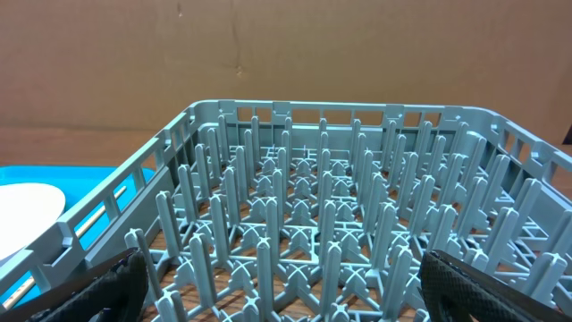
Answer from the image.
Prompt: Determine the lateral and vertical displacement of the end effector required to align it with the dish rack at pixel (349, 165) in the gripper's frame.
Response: right: 103 millimeters / down: 130 millimeters

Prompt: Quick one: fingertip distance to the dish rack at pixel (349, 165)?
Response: 387 millimeters

